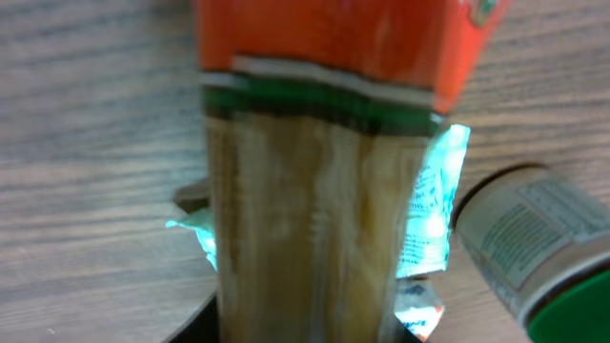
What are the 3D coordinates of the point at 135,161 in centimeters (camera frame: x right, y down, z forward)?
(-6.8, -0.4, 12.6)

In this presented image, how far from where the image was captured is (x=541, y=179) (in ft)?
0.514

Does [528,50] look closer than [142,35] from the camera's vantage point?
No

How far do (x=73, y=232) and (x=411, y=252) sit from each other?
0.156 metres

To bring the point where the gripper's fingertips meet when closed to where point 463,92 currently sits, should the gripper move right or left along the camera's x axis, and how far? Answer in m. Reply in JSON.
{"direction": "right", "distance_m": 0.071}

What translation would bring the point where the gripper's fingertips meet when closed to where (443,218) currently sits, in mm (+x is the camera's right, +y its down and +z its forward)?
(61, -14, 39)

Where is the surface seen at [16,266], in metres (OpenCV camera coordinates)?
(-0.137, 0.046, 0.148)

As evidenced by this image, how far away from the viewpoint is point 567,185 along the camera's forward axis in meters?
0.152

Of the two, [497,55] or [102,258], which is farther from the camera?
[102,258]

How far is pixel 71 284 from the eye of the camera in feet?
0.530

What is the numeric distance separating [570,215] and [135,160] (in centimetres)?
18.9

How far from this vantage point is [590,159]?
0.177m

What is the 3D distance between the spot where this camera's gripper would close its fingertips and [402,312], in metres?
0.124

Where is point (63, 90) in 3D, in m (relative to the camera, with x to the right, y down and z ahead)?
(-0.082, -0.028, 0.105)

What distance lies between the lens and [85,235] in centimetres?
14.4

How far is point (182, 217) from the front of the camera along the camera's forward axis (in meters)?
0.148

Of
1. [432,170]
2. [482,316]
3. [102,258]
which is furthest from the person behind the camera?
[482,316]

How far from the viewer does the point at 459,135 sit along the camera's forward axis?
12.4 centimetres

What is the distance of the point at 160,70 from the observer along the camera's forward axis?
108 mm

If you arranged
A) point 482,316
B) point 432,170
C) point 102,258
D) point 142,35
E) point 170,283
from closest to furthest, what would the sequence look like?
point 142,35 → point 432,170 → point 102,258 → point 170,283 → point 482,316

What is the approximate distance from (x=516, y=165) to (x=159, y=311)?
0.736ft

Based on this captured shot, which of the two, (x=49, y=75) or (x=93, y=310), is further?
(x=93, y=310)

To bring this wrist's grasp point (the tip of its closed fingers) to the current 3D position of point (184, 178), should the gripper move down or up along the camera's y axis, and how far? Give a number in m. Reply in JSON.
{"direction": "up", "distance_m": 0.031}

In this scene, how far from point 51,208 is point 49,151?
3.0 cm

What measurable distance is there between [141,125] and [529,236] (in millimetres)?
172

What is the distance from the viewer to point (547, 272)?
0.128m

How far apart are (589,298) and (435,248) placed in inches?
2.19
